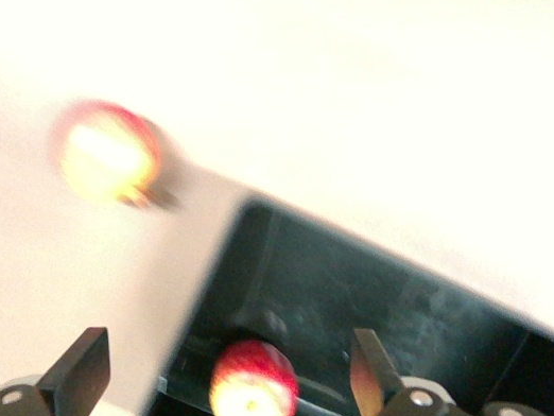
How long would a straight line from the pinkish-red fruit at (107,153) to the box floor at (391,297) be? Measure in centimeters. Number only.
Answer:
27.8
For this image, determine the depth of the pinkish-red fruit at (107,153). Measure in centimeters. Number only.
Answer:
28.9
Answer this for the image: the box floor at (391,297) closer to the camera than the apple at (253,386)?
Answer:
no
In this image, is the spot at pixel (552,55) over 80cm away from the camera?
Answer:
no
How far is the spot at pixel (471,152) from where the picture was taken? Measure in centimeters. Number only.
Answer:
37.0
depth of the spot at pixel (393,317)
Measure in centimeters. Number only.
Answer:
39.4
